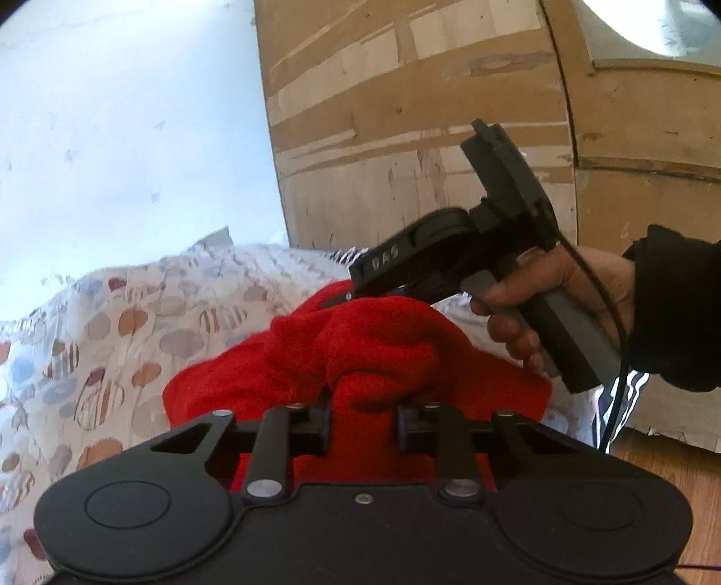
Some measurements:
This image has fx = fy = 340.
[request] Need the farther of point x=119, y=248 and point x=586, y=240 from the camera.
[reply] Point x=119, y=248
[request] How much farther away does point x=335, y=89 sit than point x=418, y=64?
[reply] Approximately 10.8 in
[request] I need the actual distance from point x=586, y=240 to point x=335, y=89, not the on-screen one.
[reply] Approximately 39.0 in
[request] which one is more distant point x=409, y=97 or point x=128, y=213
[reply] Point x=128, y=213
